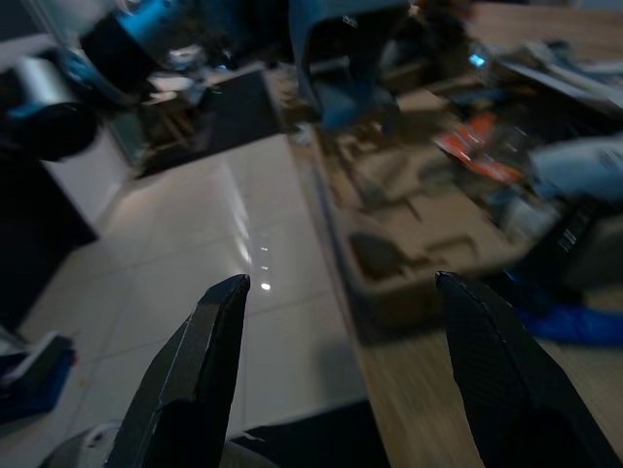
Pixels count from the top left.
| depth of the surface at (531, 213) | 26.0 centimeters. |
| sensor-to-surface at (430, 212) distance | 34.3 centimeters. |
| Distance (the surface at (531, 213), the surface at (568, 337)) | 8.4 centimeters. |
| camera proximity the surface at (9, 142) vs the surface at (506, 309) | The surface at (506, 309). |
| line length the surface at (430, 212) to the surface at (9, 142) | 34.9 centimeters. |
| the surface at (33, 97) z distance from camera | 29.3 centimeters. |
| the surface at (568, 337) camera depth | 21.8 centimeters. |
